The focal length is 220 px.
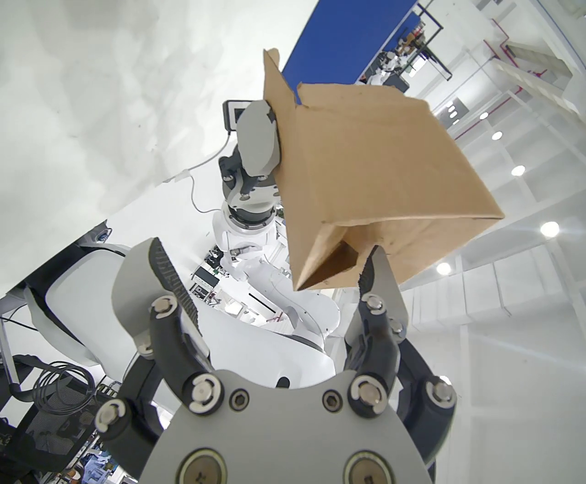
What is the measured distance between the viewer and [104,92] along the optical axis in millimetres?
188

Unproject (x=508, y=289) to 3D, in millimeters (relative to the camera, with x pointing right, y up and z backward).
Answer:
(4438, -836, -4073)

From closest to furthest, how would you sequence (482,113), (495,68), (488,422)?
(488,422)
(495,68)
(482,113)

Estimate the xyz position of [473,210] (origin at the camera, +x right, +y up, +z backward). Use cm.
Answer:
(8.8, 1.7, -9.8)

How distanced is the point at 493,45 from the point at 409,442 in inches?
361.57

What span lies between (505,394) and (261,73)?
6053mm

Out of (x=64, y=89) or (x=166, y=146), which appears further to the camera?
(x=166, y=146)

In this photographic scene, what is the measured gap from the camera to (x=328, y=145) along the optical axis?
0.114 m

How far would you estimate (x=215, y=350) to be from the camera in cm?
42.5

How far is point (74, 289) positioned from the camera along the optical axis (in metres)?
0.370

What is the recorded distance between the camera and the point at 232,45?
29.1cm

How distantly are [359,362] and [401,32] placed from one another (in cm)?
299.8

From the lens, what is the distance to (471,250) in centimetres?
499.3

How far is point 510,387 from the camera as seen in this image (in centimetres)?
362.1

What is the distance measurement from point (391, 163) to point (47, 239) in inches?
14.35

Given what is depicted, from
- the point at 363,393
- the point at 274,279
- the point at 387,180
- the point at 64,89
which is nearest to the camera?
the point at 363,393

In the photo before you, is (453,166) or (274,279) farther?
(274,279)

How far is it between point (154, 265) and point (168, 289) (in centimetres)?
1.4

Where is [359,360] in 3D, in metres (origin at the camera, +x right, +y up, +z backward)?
(0.026, -0.040, -0.076)

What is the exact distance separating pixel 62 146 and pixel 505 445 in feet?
20.309

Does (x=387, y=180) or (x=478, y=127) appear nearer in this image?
(x=387, y=180)

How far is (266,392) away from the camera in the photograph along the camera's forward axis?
0.062m

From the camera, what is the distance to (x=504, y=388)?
144.76 inches
